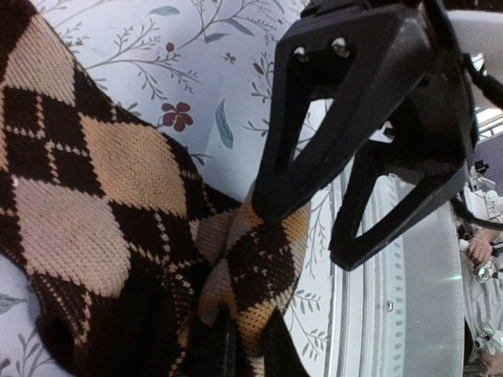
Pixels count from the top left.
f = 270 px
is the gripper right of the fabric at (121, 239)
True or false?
true
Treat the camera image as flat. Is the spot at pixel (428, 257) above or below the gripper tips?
above
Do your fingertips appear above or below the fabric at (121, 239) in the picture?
below
